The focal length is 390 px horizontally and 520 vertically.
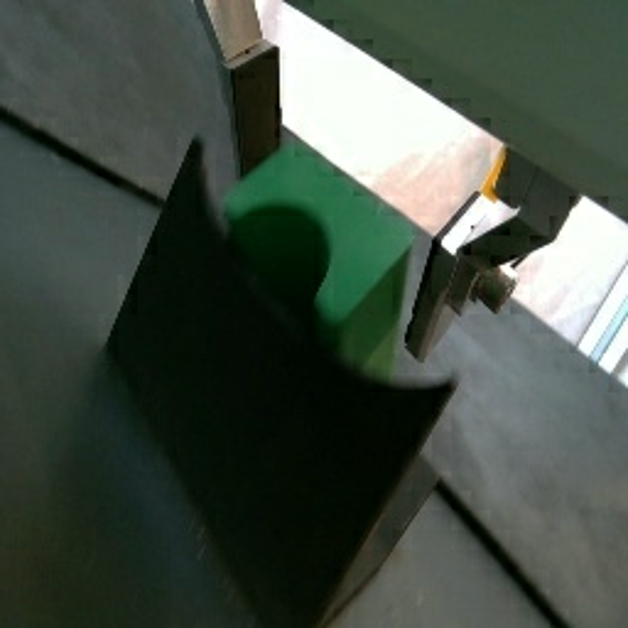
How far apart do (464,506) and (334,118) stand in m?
0.507

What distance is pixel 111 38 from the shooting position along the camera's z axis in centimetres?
35.2

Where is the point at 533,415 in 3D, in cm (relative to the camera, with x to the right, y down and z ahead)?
(19.8, 6.5, 33.3)

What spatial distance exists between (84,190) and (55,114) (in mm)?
61

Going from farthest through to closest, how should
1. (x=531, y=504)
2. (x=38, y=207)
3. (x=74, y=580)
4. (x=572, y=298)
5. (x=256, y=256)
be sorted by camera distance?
(x=572, y=298) → (x=531, y=504) → (x=38, y=207) → (x=256, y=256) → (x=74, y=580)

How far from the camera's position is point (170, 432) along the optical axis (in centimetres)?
13.9

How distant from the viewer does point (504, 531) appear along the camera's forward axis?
0.920ft

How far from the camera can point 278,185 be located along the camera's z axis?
0.136 meters

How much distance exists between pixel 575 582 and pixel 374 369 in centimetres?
23.8

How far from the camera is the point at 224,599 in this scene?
0.108m

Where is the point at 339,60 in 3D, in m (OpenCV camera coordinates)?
(0.057, -0.332, 0.660)

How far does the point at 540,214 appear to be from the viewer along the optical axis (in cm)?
8.6

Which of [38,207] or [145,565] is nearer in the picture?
[145,565]

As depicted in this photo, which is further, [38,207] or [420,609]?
[38,207]

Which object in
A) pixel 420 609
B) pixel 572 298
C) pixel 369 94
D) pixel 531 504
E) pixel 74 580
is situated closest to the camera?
pixel 74 580

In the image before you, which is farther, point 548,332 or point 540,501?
point 548,332

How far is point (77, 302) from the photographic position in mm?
169

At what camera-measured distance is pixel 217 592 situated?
10.8 centimetres

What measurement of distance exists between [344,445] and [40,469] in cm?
8.1

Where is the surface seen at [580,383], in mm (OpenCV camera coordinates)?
(255, 47, 355)

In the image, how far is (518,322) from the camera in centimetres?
39.4

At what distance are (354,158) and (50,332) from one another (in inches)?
21.20

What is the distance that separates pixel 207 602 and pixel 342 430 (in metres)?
0.051
